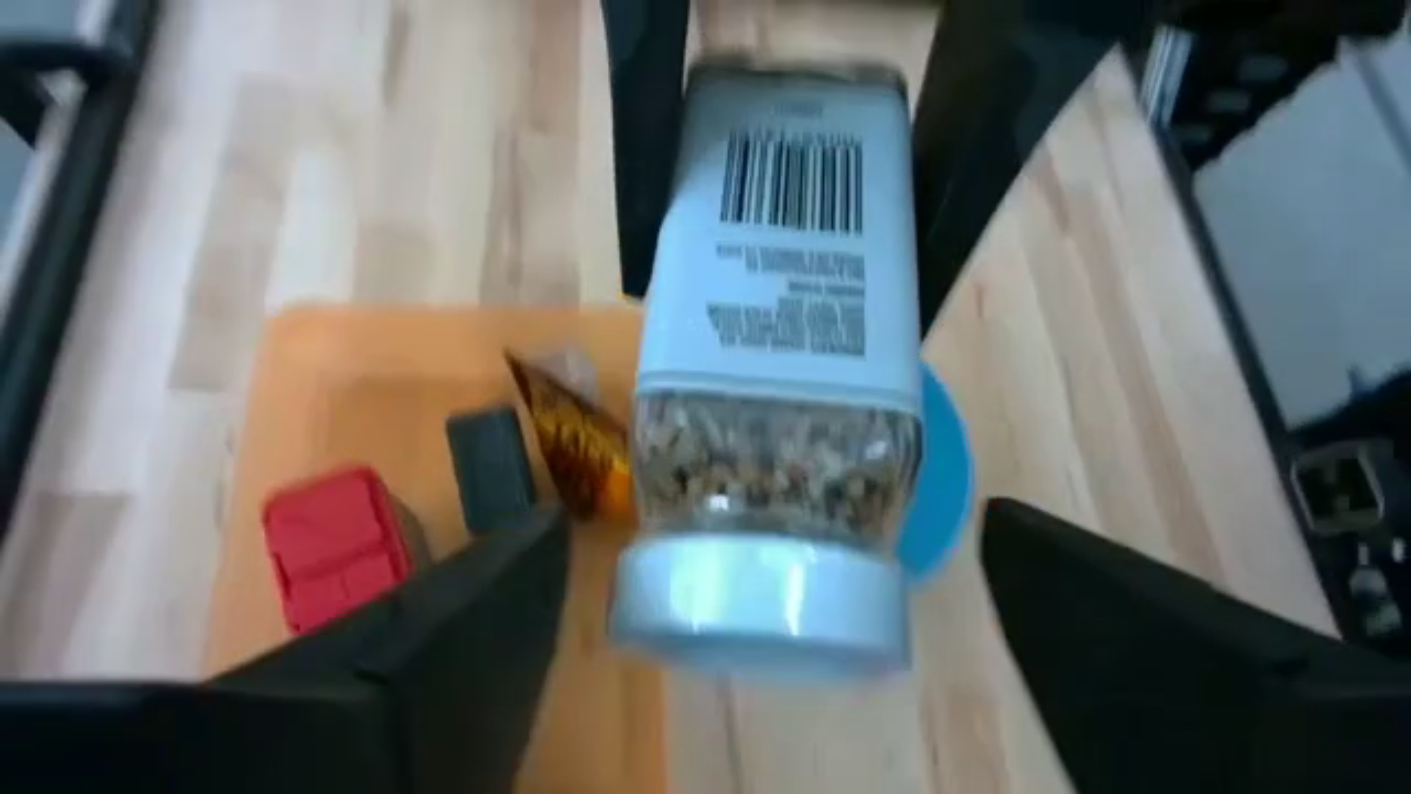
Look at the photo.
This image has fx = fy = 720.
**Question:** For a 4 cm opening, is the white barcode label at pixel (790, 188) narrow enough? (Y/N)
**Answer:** Y

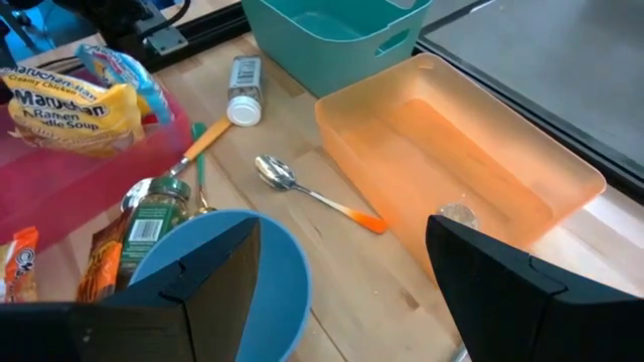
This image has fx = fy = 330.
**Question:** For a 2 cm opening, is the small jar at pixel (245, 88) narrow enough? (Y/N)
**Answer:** N

